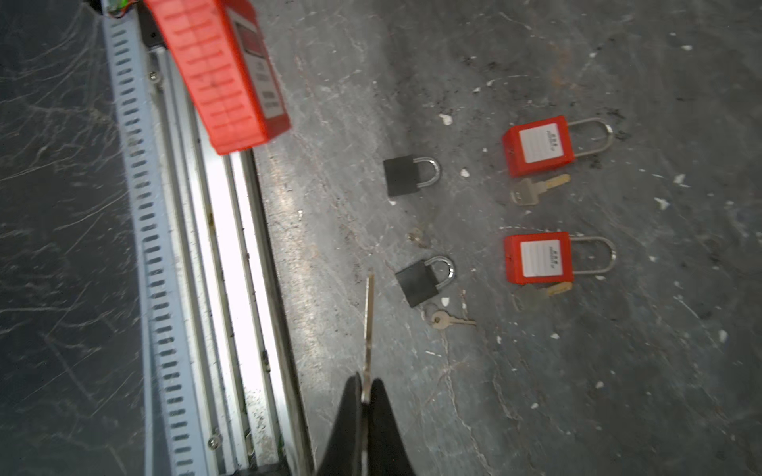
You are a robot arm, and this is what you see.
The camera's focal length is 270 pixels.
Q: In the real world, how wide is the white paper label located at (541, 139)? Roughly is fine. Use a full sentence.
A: The breadth of the white paper label located at (541, 139) is about 3 cm.
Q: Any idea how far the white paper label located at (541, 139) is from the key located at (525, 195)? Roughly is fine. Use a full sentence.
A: The distance from the white paper label located at (541, 139) to the key located at (525, 195) is 5 cm.
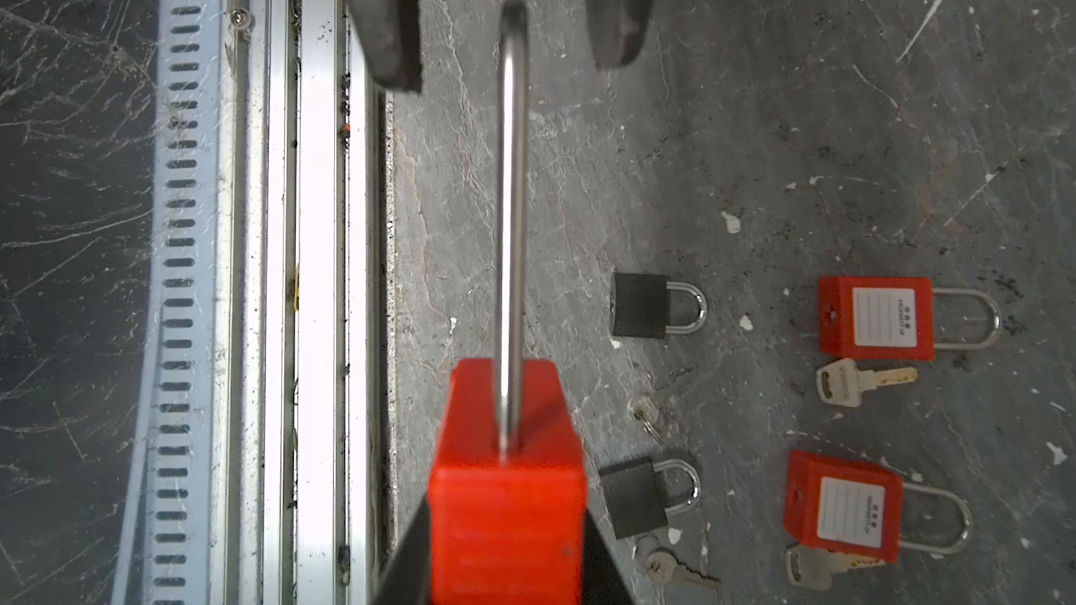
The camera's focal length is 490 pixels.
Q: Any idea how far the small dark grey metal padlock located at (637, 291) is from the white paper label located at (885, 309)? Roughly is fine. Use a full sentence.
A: The distance from the small dark grey metal padlock located at (637, 291) to the white paper label located at (885, 309) is 12 cm.
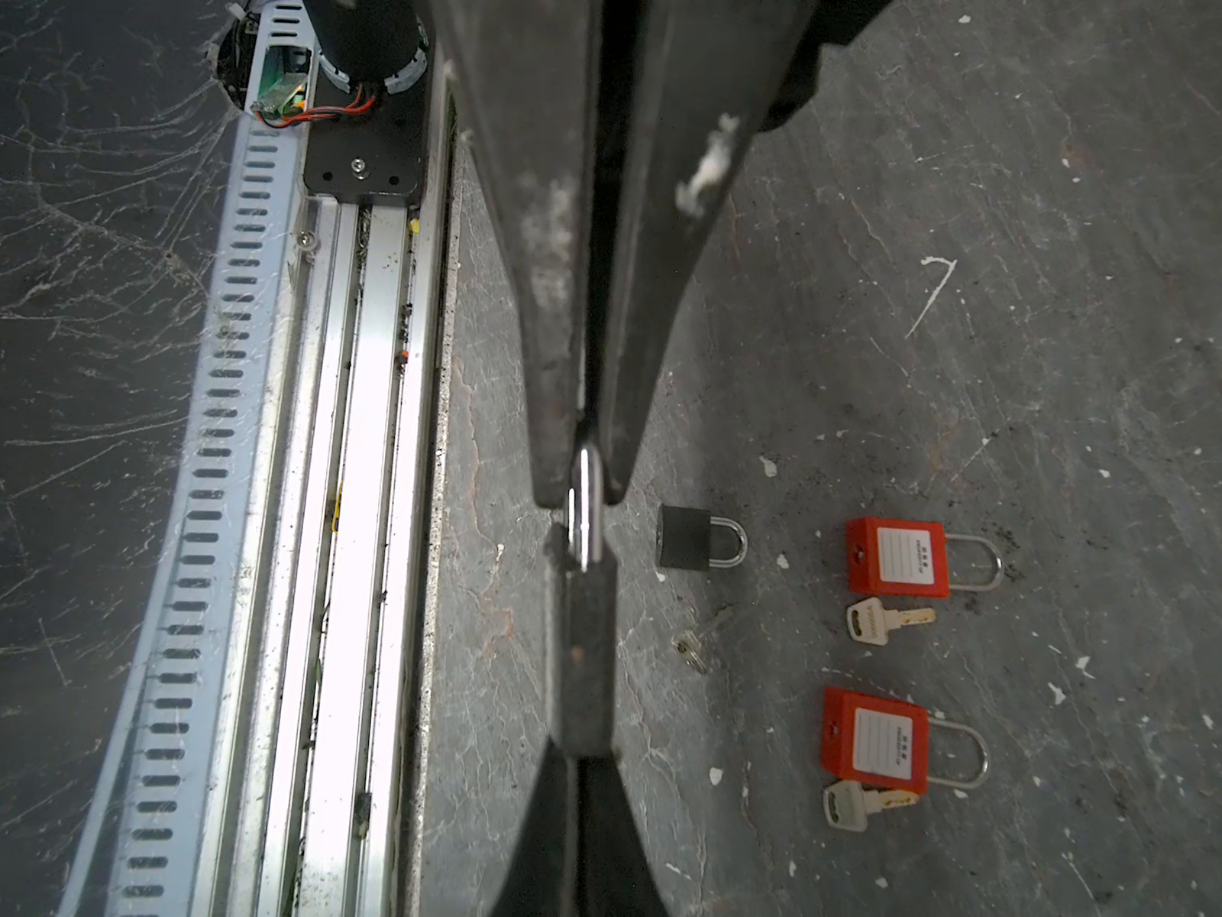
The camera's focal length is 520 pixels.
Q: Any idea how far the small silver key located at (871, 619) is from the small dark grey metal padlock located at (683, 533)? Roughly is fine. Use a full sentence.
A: The distance from the small silver key located at (871, 619) to the small dark grey metal padlock located at (683, 533) is 12 cm.
